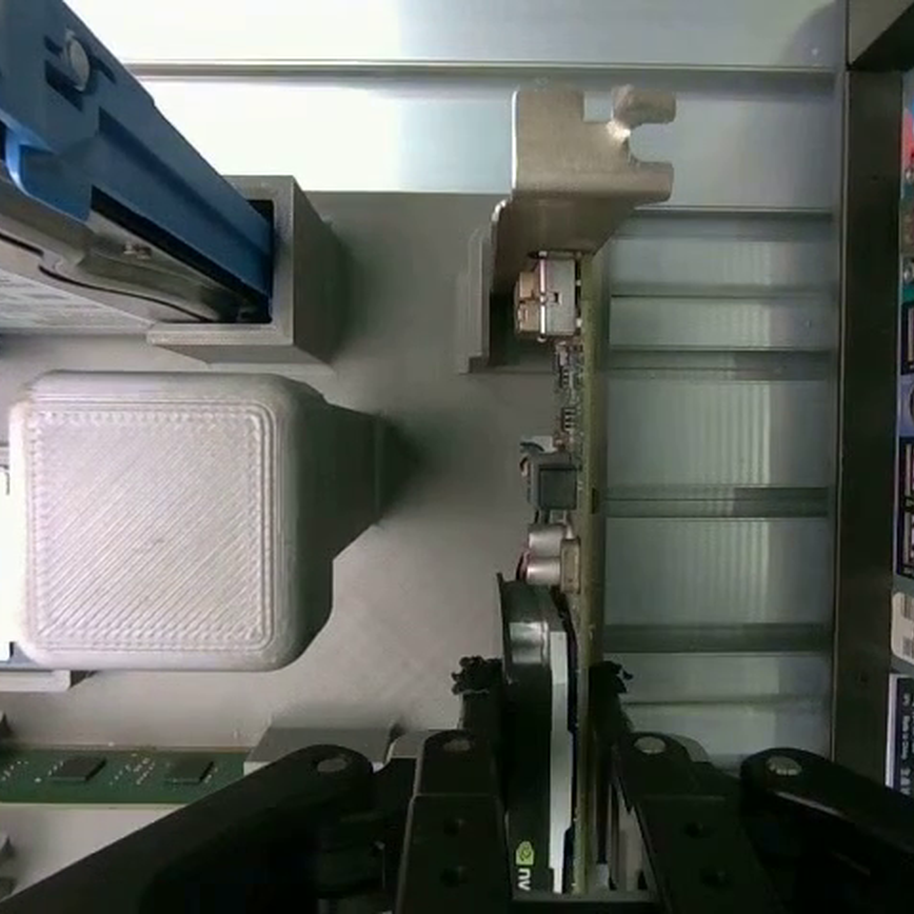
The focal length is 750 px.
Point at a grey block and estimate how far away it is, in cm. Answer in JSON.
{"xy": [155, 515], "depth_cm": 6.9}
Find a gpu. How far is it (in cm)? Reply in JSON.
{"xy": [560, 478], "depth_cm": 14.5}
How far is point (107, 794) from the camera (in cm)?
18.7
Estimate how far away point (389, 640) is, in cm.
21.2
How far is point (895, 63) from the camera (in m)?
0.191
